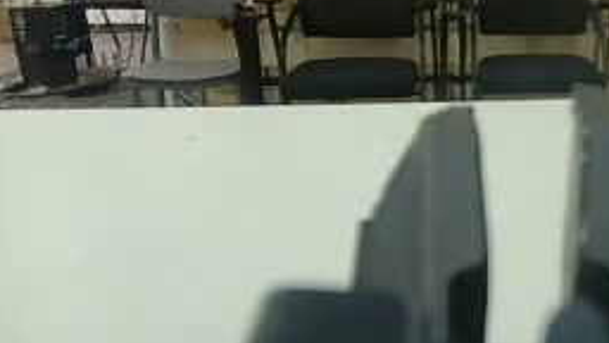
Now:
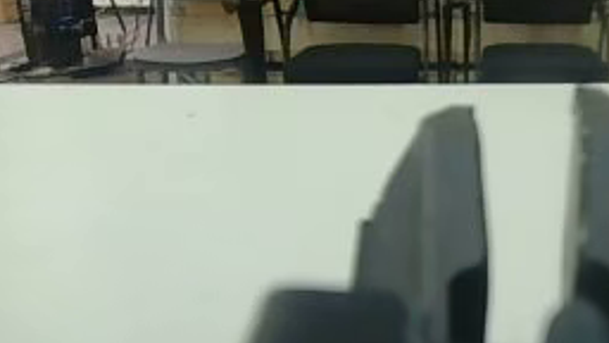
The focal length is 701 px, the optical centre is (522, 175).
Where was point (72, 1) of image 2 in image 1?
[66, 19]
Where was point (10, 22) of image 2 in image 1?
[5, 42]
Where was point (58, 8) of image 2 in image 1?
[52, 27]
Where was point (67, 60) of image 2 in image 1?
[62, 79]
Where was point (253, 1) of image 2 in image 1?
[248, 17]
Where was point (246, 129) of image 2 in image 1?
[245, 152]
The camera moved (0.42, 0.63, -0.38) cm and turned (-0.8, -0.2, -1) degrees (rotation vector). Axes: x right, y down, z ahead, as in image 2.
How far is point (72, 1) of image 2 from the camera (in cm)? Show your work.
In image 1: (66, 19)
Lens distortion: small
Without the rotation = (66, 19) rotated by (0.8, 0.2, 1) degrees = (71, 1)
Shift in x = 71 − 72 = -1 px, too small to triangulate
Depth ≈ 329.9 cm
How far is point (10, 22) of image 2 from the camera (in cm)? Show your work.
In image 1: (5, 42)
Lens distortion: small
Without the rotation = (5, 42) rotated by (0.8, 0.2, 1) degrees = (10, 23)
Shift in y = 23 − 22 = 1 px, too small to triangulate
Depth ≈ 346.1 cm
